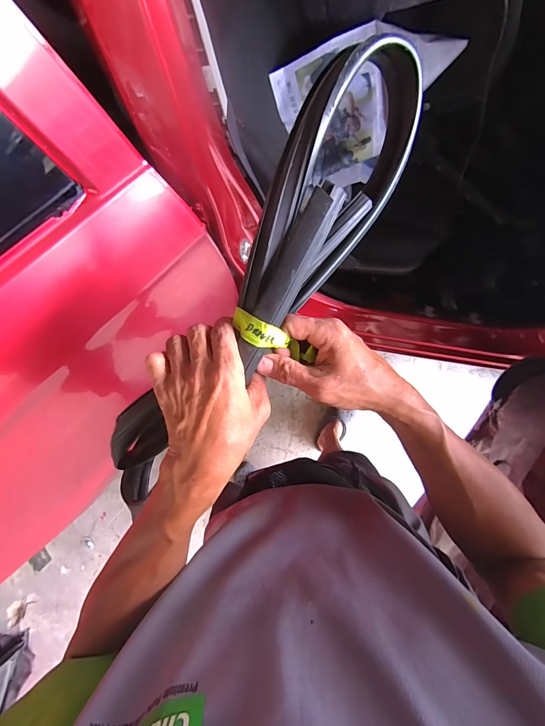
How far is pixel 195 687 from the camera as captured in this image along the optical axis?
0.199 meters

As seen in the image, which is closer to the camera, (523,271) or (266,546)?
(266,546)

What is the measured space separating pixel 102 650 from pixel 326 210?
0.402 m

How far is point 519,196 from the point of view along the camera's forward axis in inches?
37.99

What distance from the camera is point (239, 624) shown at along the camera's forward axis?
0.786 feet

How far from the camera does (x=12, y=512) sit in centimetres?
69.9

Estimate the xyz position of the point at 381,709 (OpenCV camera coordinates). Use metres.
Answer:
(0.059, 0.188, 0.173)

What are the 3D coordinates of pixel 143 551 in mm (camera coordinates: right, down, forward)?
(-116, 169, 286)

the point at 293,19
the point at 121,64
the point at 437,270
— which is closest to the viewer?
the point at 121,64

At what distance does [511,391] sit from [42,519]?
121.1cm

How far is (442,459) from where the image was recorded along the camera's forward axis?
12.31 inches

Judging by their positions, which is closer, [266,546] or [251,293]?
[251,293]

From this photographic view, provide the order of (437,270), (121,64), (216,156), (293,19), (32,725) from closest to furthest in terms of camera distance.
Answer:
(32,725), (121,64), (216,156), (293,19), (437,270)

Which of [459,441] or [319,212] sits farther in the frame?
[459,441]

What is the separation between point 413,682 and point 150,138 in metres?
0.623

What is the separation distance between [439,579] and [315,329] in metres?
0.224

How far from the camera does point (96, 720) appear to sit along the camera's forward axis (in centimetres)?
20.0

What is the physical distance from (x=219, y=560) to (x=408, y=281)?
1.009 meters

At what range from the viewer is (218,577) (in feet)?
0.979

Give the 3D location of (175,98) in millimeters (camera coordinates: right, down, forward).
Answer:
(-123, -338, 409)

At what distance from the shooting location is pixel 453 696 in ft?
0.580

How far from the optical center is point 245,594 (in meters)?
0.273

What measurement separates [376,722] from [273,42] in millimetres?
1163
